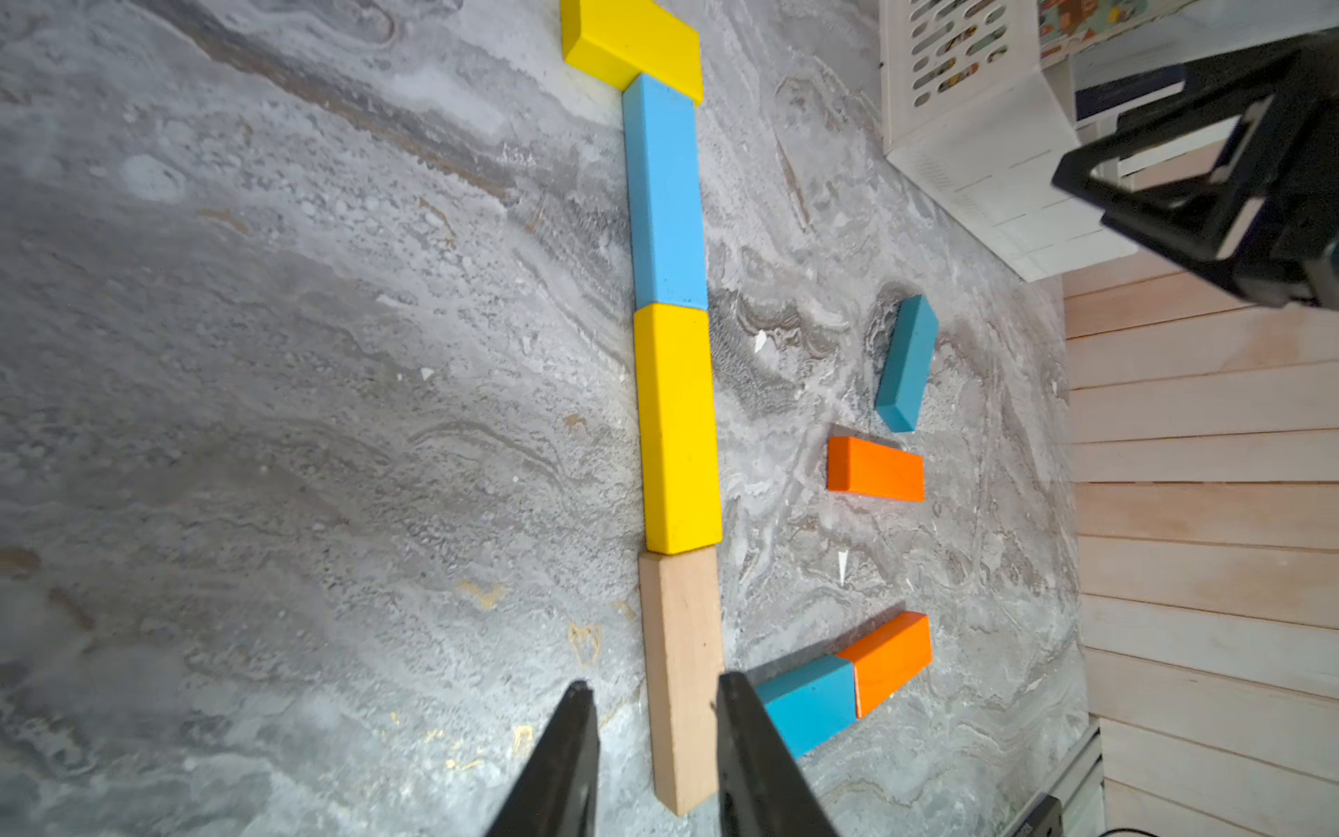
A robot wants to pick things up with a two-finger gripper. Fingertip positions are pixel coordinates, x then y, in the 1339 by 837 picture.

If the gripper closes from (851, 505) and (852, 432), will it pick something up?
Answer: Yes

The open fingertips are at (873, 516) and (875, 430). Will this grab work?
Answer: Yes

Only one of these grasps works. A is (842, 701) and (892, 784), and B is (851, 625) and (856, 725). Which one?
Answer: B

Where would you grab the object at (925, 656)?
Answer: [[849, 611], [856, 741]]

